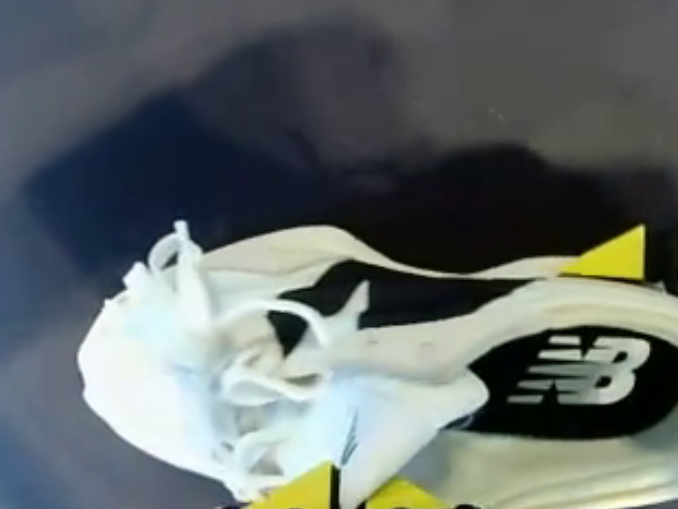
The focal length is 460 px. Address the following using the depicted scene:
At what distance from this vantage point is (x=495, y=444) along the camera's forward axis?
164mm

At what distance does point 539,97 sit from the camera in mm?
194

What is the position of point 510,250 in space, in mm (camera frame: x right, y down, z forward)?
(79, -3, 203)

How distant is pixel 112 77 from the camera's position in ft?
0.780

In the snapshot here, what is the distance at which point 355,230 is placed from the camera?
21.7 cm

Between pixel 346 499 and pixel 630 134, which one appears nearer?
pixel 346 499

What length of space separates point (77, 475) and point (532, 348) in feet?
1.030

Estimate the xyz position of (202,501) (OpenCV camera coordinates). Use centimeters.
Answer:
(-8.6, 15.2, 24.9)

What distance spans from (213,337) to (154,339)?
0.088 ft

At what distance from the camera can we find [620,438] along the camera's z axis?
0.502 ft

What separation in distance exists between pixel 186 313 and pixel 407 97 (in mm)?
139

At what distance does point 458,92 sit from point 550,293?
0.116 metres

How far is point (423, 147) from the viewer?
20.7cm

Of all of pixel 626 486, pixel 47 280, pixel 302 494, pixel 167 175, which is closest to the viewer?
pixel 302 494

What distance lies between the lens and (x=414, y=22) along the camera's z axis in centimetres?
20.2

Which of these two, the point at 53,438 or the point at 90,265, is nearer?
the point at 90,265

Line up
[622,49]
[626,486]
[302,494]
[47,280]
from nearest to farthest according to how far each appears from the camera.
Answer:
[302,494]
[626,486]
[622,49]
[47,280]

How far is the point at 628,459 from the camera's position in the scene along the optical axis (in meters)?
0.136

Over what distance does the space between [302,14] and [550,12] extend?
0.403 ft

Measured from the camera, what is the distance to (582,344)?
0.163 meters

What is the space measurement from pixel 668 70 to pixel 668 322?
0.153m

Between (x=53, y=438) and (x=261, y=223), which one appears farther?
(x=53, y=438)

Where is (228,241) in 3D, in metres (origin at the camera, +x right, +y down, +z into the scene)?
(-0.056, -0.007, 0.229)
